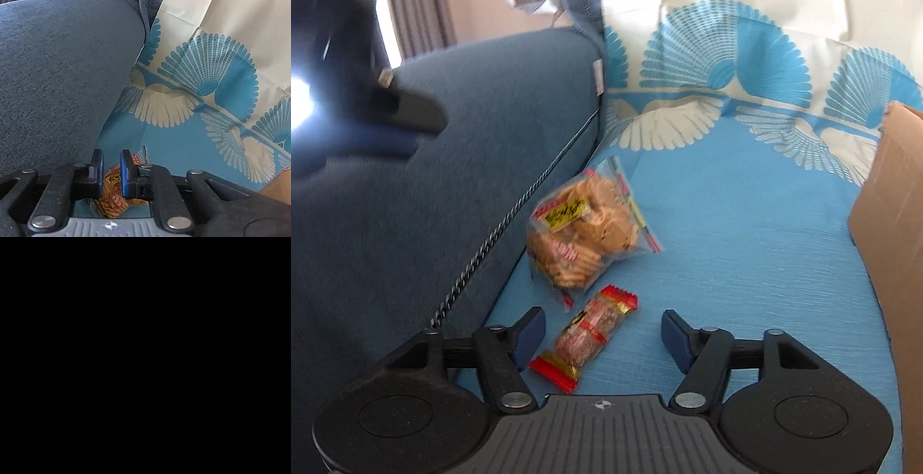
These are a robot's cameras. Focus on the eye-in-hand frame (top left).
What's the range from the camera to the blue fabric sofa armrest at pixel [20, 78]?
13.5 cm
What's the range from the camera to the backrest at pixel [243, 21]?
46.8 cm
What's the range from the camera to the spot at pixel [218, 45]?
48.3 cm
What's the range from the camera to the spot at pixel [165, 12]?
47.1 cm
What's the range from the camera to the spot at pixel [75, 54]?
19.9 cm
